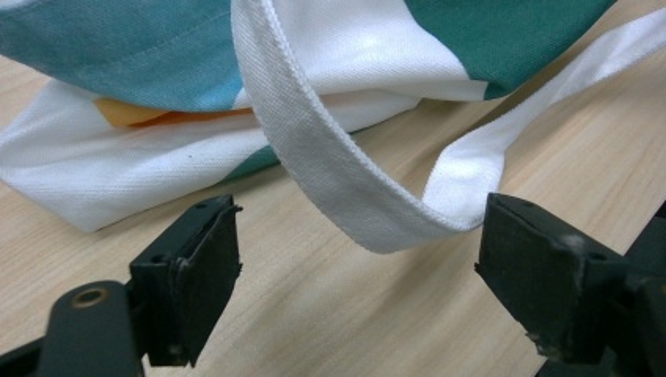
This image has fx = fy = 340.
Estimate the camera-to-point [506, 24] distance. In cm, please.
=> 12.0 centimeters
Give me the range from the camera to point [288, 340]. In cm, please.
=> 11.8 centimeters
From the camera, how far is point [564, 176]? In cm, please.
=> 14.9 centimeters
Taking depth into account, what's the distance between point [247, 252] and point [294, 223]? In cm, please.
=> 2.2 centimeters
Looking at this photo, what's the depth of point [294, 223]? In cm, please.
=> 14.0 centimeters
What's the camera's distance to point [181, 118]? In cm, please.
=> 15.2 centimeters
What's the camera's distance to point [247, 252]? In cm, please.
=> 13.5 centimeters
